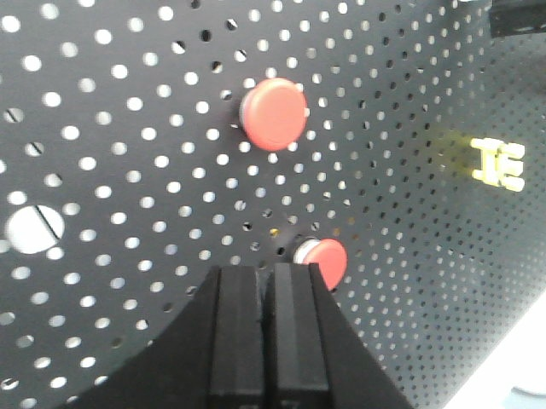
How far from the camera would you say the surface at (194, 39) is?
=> 8.3 inches
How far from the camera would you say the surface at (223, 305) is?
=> 3.6 inches
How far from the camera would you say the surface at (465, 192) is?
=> 15.6 inches
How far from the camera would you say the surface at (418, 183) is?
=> 13.9 inches
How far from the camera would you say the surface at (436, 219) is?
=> 15.0 inches
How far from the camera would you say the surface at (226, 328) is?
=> 3.3 inches
